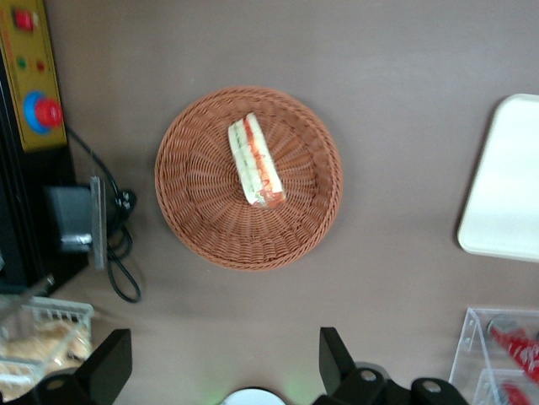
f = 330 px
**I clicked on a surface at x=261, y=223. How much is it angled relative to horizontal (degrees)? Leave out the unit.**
4

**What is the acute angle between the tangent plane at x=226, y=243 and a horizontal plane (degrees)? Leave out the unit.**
38

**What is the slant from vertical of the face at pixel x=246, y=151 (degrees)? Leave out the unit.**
46

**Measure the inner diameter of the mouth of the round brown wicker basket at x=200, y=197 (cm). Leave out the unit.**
27.2

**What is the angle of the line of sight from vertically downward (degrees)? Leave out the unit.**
16

